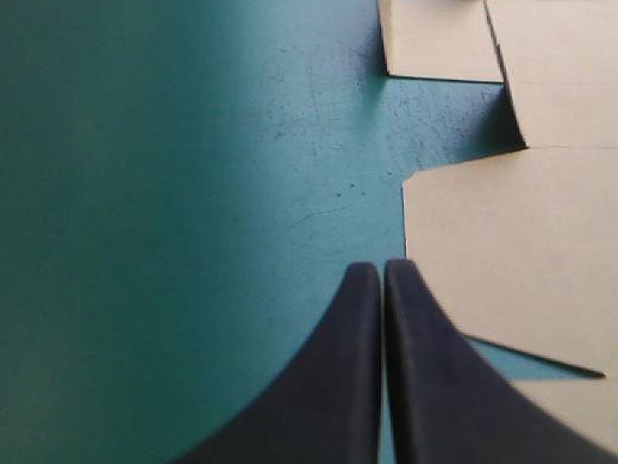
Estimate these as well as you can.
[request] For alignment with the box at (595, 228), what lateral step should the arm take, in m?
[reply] 0.145 m right
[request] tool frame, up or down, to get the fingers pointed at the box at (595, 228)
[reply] Down
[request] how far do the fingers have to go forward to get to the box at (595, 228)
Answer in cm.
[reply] About 24.4 cm
